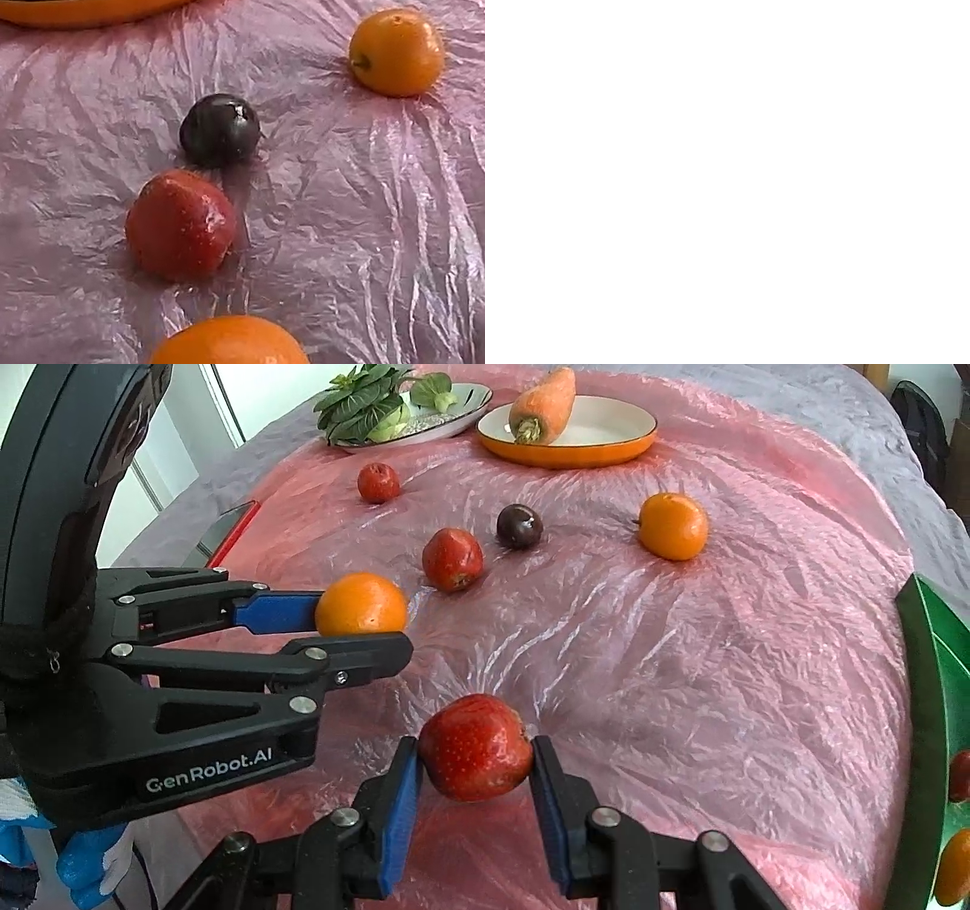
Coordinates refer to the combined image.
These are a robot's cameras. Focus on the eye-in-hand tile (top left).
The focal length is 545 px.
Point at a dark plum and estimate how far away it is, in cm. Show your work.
Pixel: (220, 128)
Edge pixels: (178, 142), (258, 122)
Span in pixels = √((258 − 178)² + (142 − 122)²) = 82 px
Real span ≈ 2.9 cm
Distance from the camera = focal length × real span / span in pixels = 545 × 2.9 / 82 = 19.3 cm
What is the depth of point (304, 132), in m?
0.20
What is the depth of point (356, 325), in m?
0.16
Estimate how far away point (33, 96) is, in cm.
20.6
